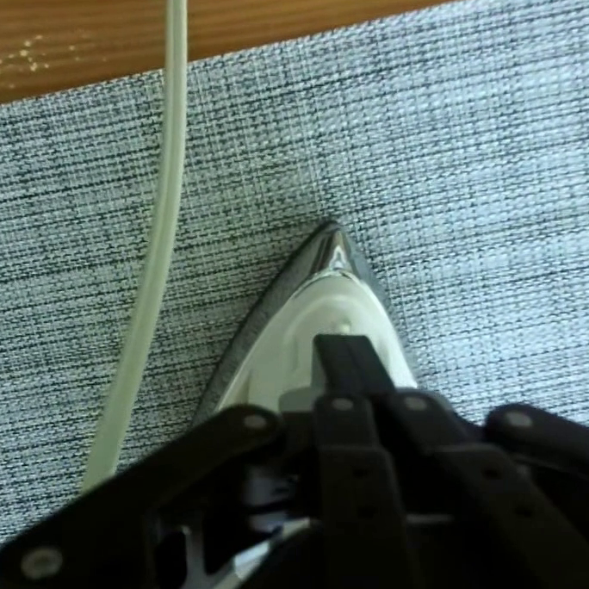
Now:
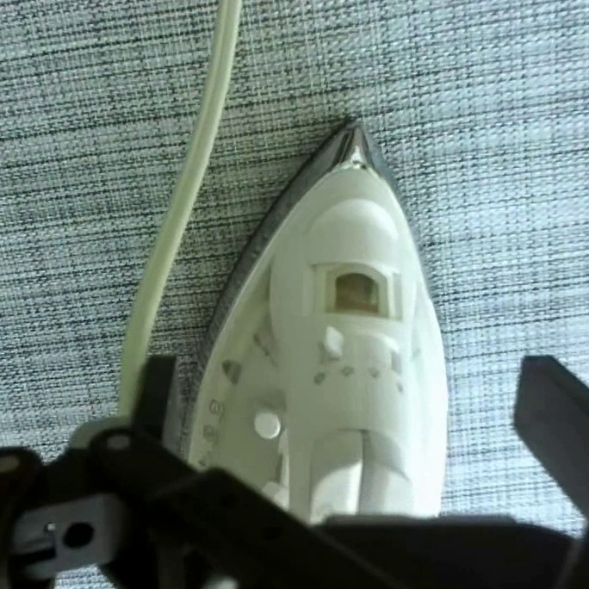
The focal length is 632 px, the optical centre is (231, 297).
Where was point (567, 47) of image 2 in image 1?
[514, 174]
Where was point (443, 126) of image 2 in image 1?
[394, 258]
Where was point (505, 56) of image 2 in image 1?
[452, 185]
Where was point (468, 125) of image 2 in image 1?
[419, 256]
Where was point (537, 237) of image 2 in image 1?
[506, 367]
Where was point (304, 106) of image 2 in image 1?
[246, 246]
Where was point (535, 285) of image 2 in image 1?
hidden
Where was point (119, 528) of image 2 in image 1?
on the gripper
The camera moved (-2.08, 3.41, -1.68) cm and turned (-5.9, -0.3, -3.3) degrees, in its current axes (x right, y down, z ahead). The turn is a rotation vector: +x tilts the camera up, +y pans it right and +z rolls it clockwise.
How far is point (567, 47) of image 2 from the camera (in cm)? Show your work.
Same point in image 1: (514, 174)
Lens distortion: small
With the camera's turn undone = (514, 174) rotated by (5.9, 0.3, 3.3) degrees = (534, 122)
Parallax in y = 122 - 47 = 75 px
Pixels from centre = 122 - 297 = -175 px
Depth = (focal length × move down - pixels from centre × move ahead) / parallax = (632 × 3.41 - (-175) × (-1.68)) / 75 = (2155.12 - 294) / 75 = 1861.12 / 75 = 24.8 cm
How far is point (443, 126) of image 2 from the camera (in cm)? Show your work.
Same point in image 1: (394, 258)
Lens distortion: small
With the camera's turn undone = (394, 258) rotated by (5.9, 0.3, 3.3) degrees = (403, 202)
Parallax in y = 202 - 126 = 76 px
Pixels from centre = 202 - 297 = -95 px
Depth = (focal length × move down - pixels from centre × move ahead) / parallax = (632 × 3.41 - (-95) × (-1.68)) / 76 = (2155.12 - 159.6) / 76 = 1995.52 / 76 = 26.3 cm
